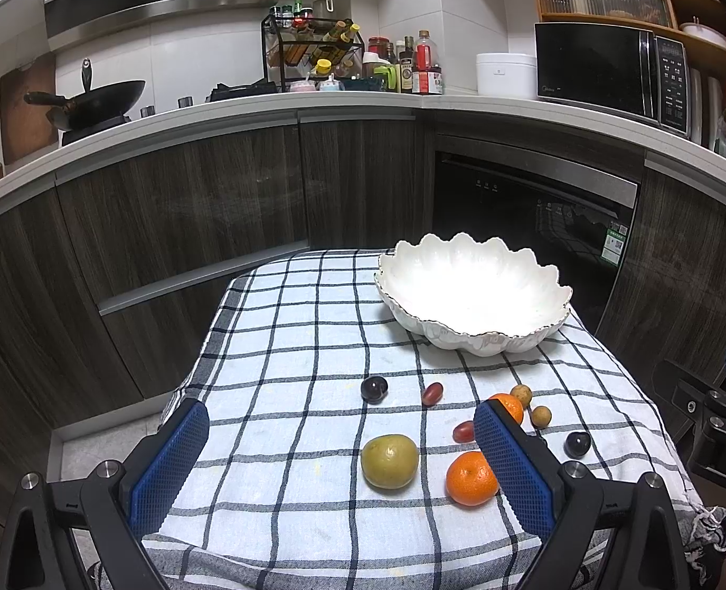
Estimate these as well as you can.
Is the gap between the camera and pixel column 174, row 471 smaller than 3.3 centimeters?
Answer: No.
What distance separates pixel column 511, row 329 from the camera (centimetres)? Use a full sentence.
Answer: Pixel column 511, row 329 has a depth from the camera of 42.6 centimeters.
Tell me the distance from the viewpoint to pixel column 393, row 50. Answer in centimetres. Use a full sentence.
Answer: Measured from the camera, pixel column 393, row 50 is 97.4 centimeters away.
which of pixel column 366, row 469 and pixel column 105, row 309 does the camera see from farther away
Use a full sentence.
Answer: Depth comparison of pixel column 366, row 469 and pixel column 105, row 309: the farther is pixel column 105, row 309.
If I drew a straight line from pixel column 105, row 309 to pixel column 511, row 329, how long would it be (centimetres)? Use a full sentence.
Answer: The direct distance between pixel column 105, row 309 and pixel column 511, row 329 works out to 86.8 centimeters.
